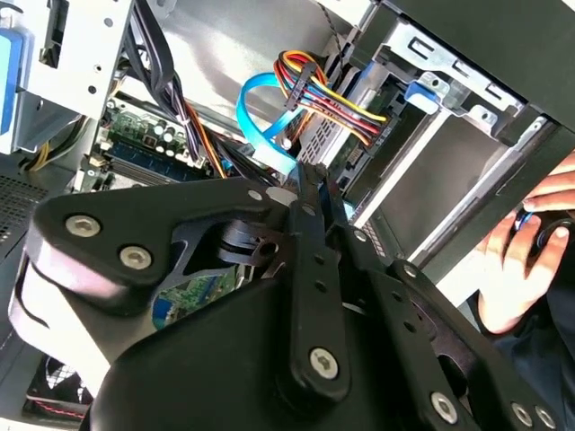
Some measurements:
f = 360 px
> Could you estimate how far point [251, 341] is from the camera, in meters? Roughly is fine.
0.07 meters, roughly.
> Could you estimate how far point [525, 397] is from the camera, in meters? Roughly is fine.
0.08 meters, roughly.
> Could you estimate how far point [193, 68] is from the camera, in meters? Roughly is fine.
0.31 meters, roughly.
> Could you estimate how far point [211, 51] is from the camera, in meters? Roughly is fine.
0.30 meters, roughly.
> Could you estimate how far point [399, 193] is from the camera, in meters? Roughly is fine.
0.30 meters, roughly.
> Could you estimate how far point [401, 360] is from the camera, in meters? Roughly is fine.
0.07 meters, roughly.
